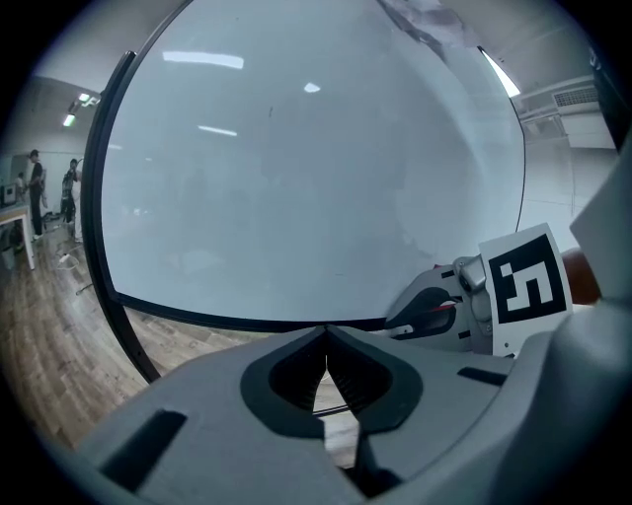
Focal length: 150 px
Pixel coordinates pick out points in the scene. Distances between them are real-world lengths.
**Question:** Could you work out the distance between point [292, 199] and point [278, 244]? No need to be exact.
**Answer:** Somewhere around 2 inches.

**Question:** How far is point [278, 244] from me, looking through this camera? No need to be exact.
**Answer:** The depth is 6 inches.

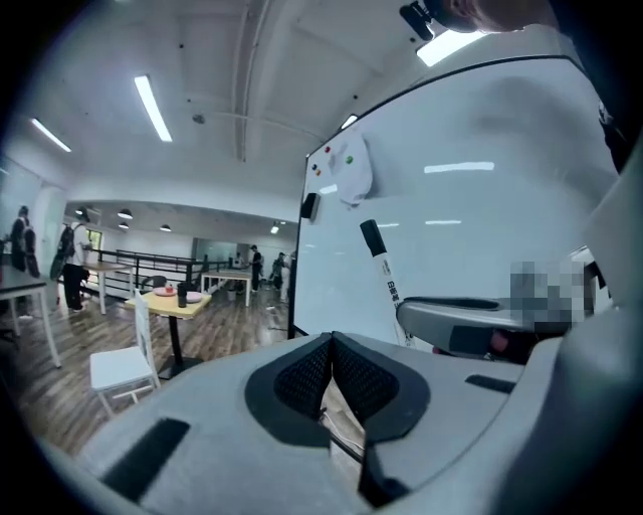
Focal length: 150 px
**Question:** Could you work out the distance between point [218, 189] and point [266, 204]? No need to be exact.
**Answer:** Somewhere around 42 inches.

**Question:** How far is point [218, 189] from me, looking through this camera? No need to be exact.
**Answer:** The depth is 100 inches.

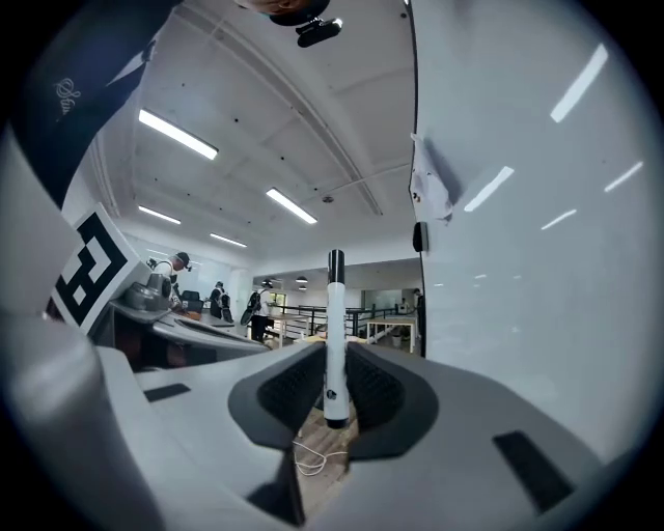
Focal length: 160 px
**Question:** Could you work out the distance between point [246, 138] and point [367, 288]? No need to be exact.
**Answer:** Somewhere around 198 inches.

**Question:** How far is point [226, 218] from me, looking through this camera? No need to be exact.
**Answer:** The depth is 162 inches.

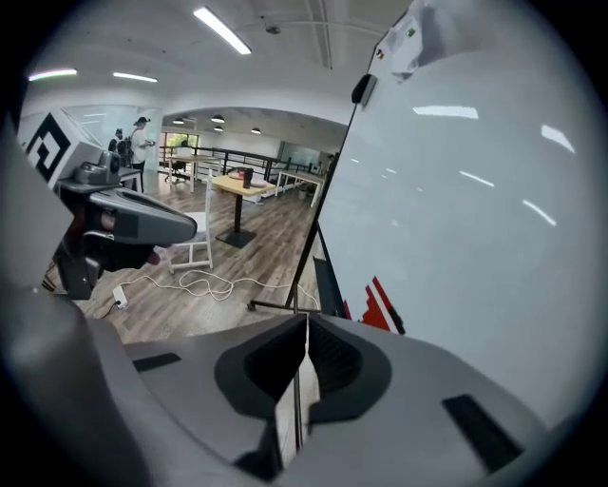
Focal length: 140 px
**Question:** Could you work out the distance between point [256, 257] and point [301, 241]? No need to be exact.
**Answer:** Somewhere around 31 inches.

**Question:** How far is point [301, 241] from me, looking through this camera? No need to be exact.
**Answer:** The depth is 84 inches.

